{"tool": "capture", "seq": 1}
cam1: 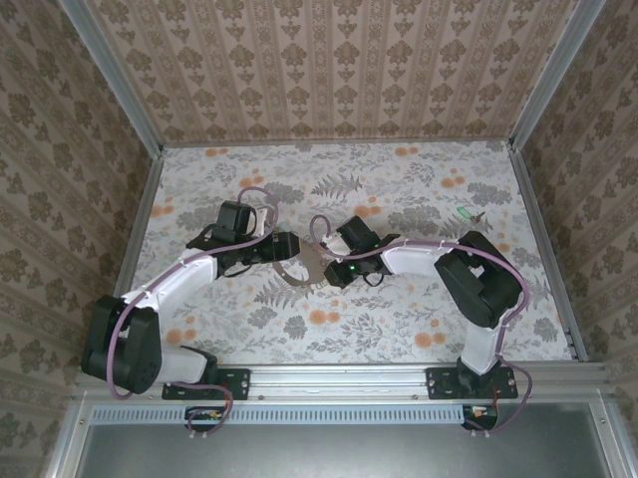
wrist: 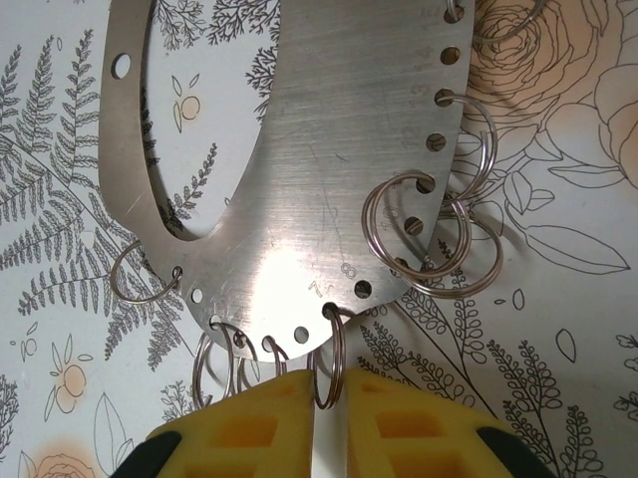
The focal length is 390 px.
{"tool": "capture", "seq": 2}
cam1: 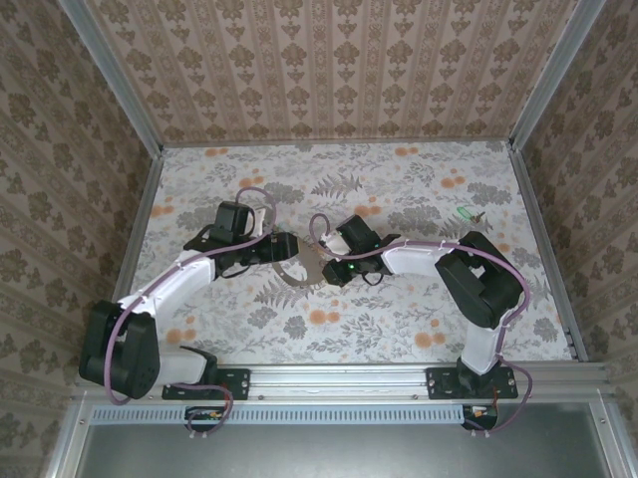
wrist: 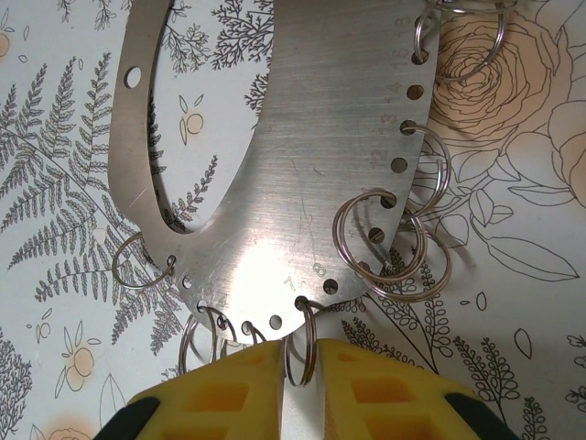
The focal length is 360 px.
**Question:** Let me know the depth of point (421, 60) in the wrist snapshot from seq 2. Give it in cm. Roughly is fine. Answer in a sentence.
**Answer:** The image puts point (421, 60) in the wrist snapshot from seq 2 at a depth of 10 cm.

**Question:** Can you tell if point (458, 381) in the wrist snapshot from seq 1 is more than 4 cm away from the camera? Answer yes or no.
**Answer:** Yes

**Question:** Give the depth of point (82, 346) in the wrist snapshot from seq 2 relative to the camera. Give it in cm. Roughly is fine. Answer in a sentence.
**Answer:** The image puts point (82, 346) in the wrist snapshot from seq 2 at a depth of 14 cm.

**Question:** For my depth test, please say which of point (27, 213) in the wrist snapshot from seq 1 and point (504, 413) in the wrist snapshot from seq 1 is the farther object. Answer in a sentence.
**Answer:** From the camera's viewpoint, the farther of point (27, 213) in the wrist snapshot from seq 1 and point (504, 413) in the wrist snapshot from seq 1 is point (27, 213) in the wrist snapshot from seq 1.

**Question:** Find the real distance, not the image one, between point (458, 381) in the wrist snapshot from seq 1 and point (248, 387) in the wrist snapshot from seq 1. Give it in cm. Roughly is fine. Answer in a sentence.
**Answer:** Going straight from point (458, 381) in the wrist snapshot from seq 1 to point (248, 387) in the wrist snapshot from seq 1 covers 6 cm.

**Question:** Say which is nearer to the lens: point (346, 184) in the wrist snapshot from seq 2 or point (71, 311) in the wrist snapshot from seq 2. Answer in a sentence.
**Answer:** Between point (346, 184) in the wrist snapshot from seq 2 and point (71, 311) in the wrist snapshot from seq 2, the one more in the foreground is point (346, 184) in the wrist snapshot from seq 2.

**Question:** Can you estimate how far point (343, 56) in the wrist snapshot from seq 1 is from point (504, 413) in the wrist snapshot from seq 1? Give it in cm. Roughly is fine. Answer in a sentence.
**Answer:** Going straight from point (504, 413) in the wrist snapshot from seq 1 to point (343, 56) in the wrist snapshot from seq 1 covers 9 cm.

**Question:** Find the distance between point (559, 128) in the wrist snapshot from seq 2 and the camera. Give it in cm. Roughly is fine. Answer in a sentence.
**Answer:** Looking through the camera, point (559, 128) in the wrist snapshot from seq 2 is about 9 cm away.

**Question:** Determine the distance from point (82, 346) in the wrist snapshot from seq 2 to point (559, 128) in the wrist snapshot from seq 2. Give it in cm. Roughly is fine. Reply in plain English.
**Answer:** Straight-line distance, point (82, 346) in the wrist snapshot from seq 2 to point (559, 128) in the wrist snapshot from seq 2: 17 cm.

